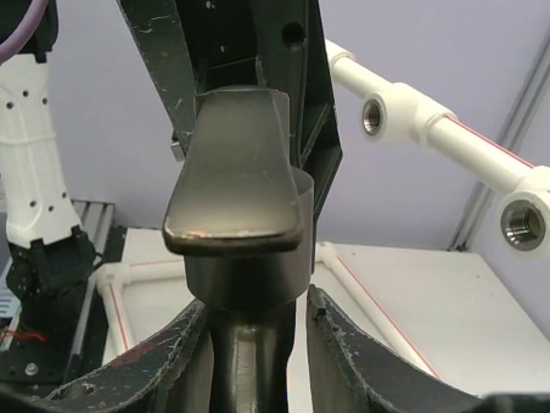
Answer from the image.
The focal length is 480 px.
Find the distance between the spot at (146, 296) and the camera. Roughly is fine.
0.69 metres
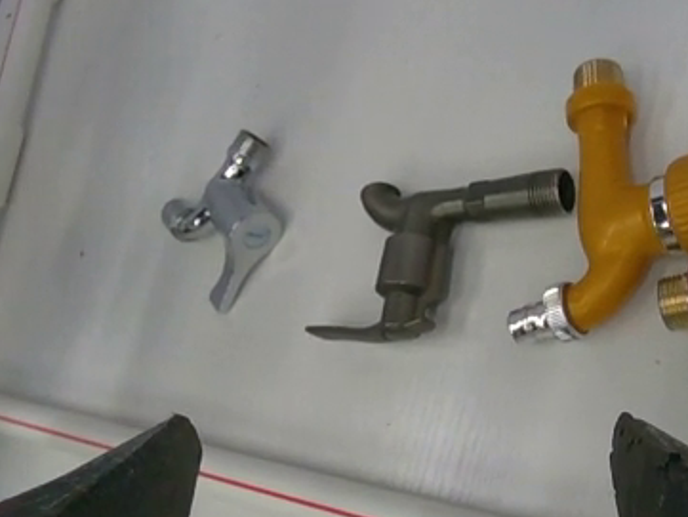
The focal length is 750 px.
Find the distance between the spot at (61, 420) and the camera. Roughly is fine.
0.47 metres
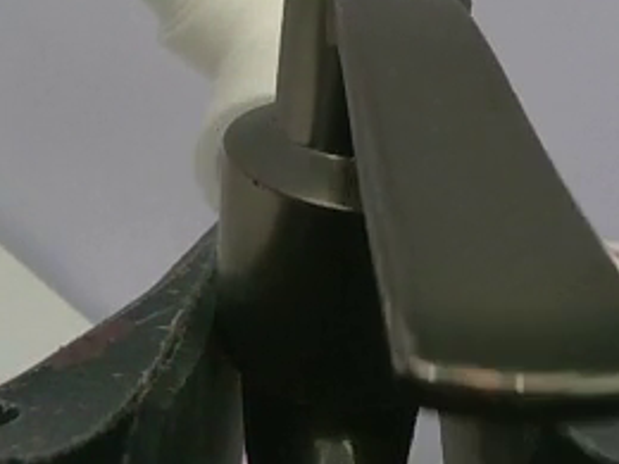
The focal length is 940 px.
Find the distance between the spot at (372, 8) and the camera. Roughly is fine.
0.11 metres
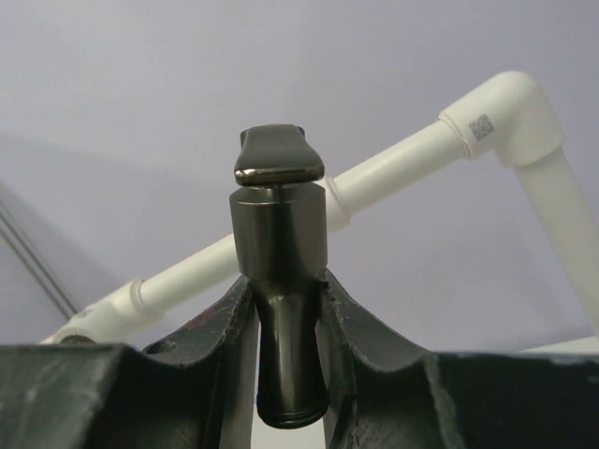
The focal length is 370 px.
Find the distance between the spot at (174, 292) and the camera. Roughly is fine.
0.23 metres
